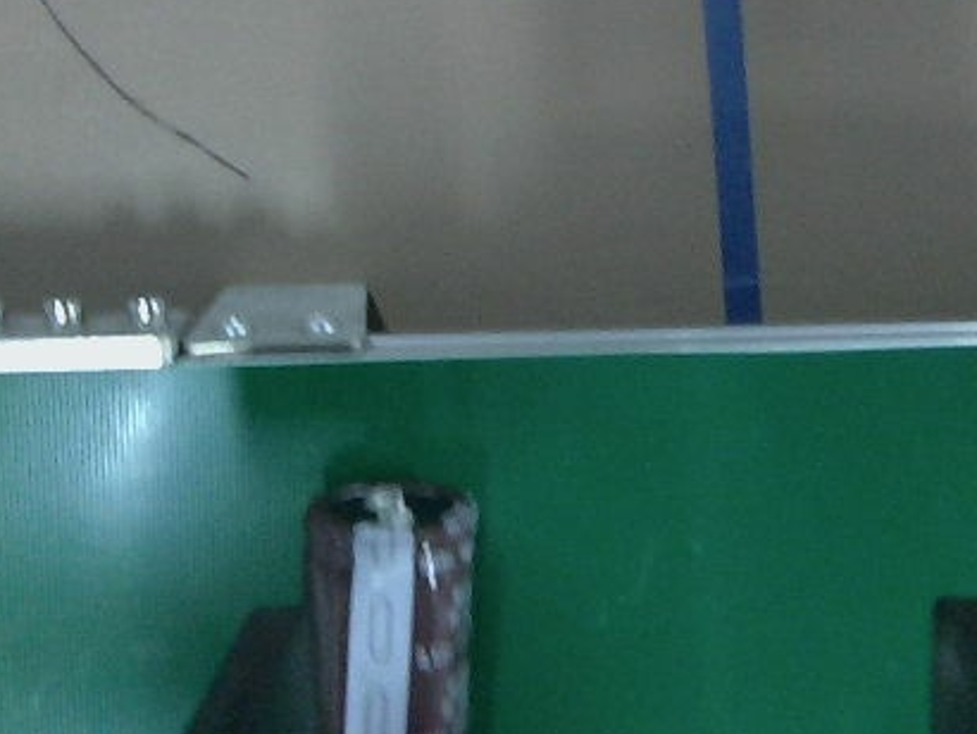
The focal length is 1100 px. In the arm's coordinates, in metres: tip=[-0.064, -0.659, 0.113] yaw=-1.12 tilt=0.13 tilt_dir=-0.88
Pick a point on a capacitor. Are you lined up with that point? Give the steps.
Capacitor: at (389, 544)
Where the gripper would land: (548, 499)
Gap right in the image ≈ -0.033 m
Gap up in the image ≈ -0.003 m
Image right, in the arm's axes = (cos(yaw), sin(yaw)) = (cos(-1.12), sin(-1.12)) = (0.436, -0.900)
Image up, in the arm's axes = (-sin(yaw), cos(yaw)) = (0.900, 0.436)
Move = gap right × image right + gap up × image up = -0.033 × (0.436, -0.900) + (-0.003) × (0.900, 0.436) = (-0.017, 0.028) m
New position = tip + move = (-0.064, -0.659) + (-0.017, 0.028) = (-0.081, -0.631) m
Distance to move = √((-0.017)² + 0.028²) = 0.033 m
Lined up (within 0.02 m)? 0.033 ≥ 0.02, so no
